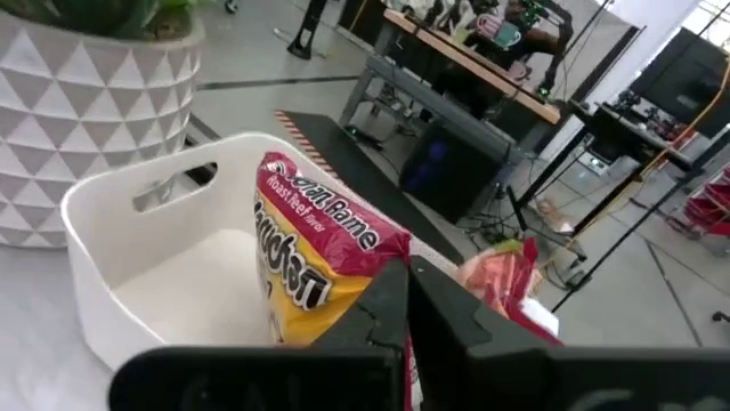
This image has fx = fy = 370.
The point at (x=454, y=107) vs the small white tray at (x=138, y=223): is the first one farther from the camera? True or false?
true
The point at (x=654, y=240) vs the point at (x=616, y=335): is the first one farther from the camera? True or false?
true
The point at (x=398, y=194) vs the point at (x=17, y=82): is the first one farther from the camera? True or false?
true
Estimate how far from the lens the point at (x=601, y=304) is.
8.0 feet
